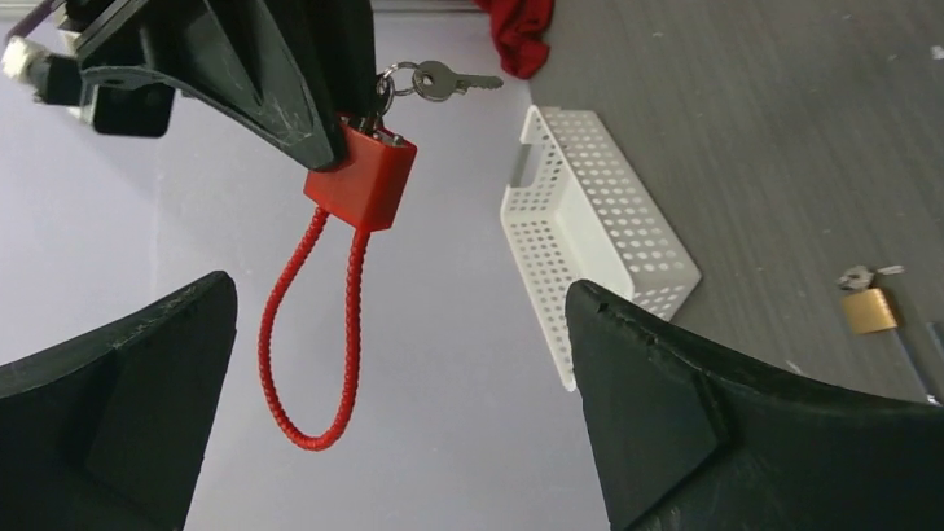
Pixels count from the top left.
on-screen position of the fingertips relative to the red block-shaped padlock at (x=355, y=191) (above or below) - below
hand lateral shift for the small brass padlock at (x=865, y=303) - 30.4 centimeters to the right
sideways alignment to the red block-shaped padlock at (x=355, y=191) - 1.4 centimeters to the left
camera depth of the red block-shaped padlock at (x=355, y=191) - 18.0 centimeters
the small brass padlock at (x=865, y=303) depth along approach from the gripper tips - 11.1 centimeters
